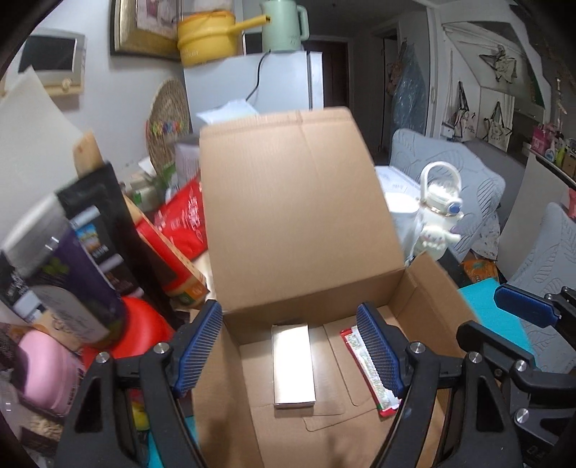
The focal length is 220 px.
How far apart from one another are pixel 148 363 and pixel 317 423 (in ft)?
0.742

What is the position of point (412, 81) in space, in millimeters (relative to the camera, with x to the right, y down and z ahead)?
(1073, -1393, 1281)

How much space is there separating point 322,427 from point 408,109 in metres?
2.104

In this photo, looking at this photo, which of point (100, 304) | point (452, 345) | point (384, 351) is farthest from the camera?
point (452, 345)

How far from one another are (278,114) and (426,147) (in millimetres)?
543

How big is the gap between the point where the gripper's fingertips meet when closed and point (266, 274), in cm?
10.5

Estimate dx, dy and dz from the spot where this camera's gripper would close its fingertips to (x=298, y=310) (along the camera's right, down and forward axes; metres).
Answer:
(0.014, 0.043, 0.120)

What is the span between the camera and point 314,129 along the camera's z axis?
0.911 feet

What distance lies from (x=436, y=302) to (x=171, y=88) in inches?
23.58

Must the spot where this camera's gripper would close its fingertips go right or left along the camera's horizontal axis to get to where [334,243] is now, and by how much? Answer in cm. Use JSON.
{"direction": "right", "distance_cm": 5.4}

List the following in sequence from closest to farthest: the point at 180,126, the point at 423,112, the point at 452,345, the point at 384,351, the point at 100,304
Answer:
1. the point at 384,351
2. the point at 100,304
3. the point at 452,345
4. the point at 180,126
5. the point at 423,112

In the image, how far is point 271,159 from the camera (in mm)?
261

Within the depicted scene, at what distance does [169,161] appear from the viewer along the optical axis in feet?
1.347

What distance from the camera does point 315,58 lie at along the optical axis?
0.580 meters

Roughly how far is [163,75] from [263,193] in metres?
0.767

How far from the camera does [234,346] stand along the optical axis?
0.245 m

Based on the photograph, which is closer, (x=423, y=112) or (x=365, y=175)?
(x=365, y=175)

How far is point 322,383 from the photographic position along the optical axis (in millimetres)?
230

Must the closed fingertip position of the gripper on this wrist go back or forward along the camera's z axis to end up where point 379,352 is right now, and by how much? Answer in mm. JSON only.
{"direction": "back", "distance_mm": 49}

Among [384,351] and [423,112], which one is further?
[423,112]

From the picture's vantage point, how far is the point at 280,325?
10.34 inches

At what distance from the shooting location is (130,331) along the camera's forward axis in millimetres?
138

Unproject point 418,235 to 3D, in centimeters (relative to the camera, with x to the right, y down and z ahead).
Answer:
(22.8, -1.4, 33.6)

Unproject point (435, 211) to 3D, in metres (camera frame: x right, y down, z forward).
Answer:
(0.263, -0.059, 0.327)

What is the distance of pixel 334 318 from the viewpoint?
28.8 centimetres

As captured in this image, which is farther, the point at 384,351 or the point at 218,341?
the point at 218,341

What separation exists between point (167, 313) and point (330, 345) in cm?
21.7
